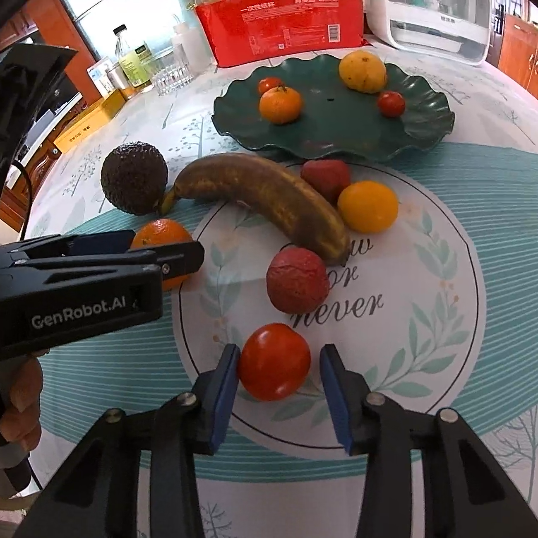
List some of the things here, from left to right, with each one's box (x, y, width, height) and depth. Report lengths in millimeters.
dark avocado: [101, 142, 67, 73], 157 mm
brown banana: [162, 153, 188, 111], 138 mm
green scalloped plate: [212, 55, 243, 107], 195 mm
dark red round fruit: [266, 247, 63, 67], 116 mm
dark red round fruit: [300, 159, 51, 47], 142 mm
yellow round fruit: [337, 180, 62, 53], 132 mm

